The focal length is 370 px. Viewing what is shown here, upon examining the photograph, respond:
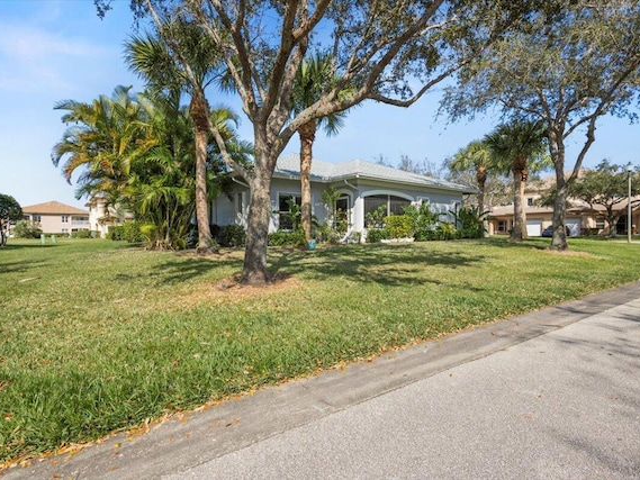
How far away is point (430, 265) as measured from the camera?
1000cm

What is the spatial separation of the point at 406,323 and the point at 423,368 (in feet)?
4.17

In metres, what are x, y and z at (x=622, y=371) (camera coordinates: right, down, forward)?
(2.73, 1.19, 3.40)

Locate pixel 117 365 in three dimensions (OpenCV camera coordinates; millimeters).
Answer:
(-1855, 1154, 3349)

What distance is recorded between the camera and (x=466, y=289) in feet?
22.9

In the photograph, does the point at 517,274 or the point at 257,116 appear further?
the point at 517,274

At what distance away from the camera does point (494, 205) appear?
55950 millimetres

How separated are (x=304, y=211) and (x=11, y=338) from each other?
436 inches

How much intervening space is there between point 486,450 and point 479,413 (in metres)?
0.46

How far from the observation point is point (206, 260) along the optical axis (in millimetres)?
10786

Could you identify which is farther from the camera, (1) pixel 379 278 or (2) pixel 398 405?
(1) pixel 379 278

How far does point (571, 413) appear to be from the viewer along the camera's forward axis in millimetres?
2670

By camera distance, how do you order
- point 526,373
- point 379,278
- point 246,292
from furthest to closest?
point 379,278 → point 246,292 → point 526,373

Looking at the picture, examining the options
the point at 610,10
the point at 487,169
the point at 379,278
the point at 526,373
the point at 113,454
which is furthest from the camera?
the point at 487,169

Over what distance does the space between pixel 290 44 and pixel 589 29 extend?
901 cm

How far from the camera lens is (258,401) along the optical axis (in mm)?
2858

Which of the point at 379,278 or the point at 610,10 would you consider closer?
the point at 379,278

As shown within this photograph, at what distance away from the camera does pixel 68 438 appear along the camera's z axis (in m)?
2.34

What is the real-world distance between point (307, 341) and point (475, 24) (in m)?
7.30

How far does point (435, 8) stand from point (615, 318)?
219 inches

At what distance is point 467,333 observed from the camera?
4600mm

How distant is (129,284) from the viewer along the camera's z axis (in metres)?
7.34

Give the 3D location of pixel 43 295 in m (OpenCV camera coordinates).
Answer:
(-4.90, 0.98, 6.45)
